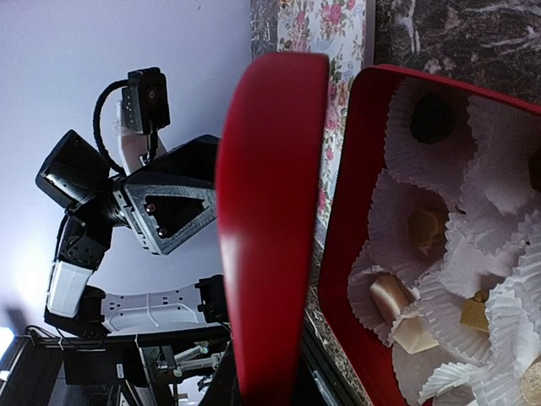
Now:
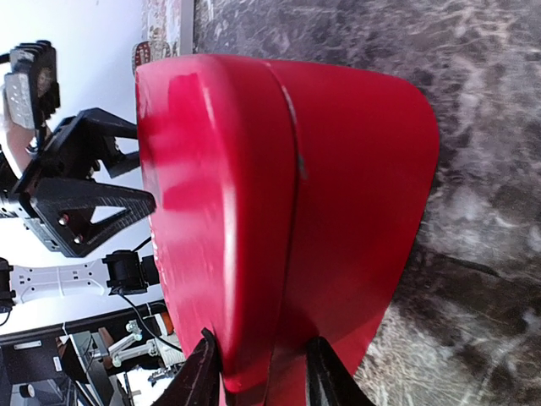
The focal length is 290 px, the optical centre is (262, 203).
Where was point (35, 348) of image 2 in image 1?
[98, 352]
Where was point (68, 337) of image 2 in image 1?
[138, 348]
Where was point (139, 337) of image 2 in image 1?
[206, 351]
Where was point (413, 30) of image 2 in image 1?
out of view
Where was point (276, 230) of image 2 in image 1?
moved
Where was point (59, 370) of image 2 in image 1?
[121, 377]
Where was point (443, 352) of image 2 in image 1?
out of view
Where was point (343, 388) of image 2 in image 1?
on the gripper
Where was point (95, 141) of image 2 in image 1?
hidden
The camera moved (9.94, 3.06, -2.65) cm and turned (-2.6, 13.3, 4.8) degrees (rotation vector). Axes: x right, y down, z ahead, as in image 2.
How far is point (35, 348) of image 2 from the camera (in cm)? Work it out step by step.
Same point in image 1: (98, 352)
Lens distortion: too large to triangulate
Depth by eye ~ 71.7 cm
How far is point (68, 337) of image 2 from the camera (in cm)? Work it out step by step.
Same point in image 1: (138, 348)
Lens distortion: too large to triangulate
Depth by eye ~ 78.6 cm
